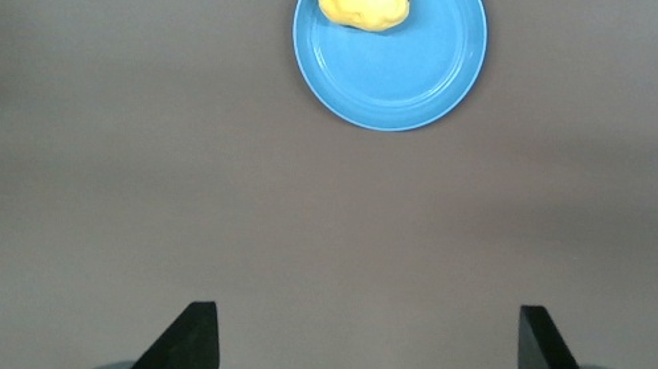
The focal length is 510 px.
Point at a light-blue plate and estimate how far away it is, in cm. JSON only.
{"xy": [396, 78], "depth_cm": 55.7}
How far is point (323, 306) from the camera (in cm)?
61.7
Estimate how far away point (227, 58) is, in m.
0.559
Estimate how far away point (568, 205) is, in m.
0.588
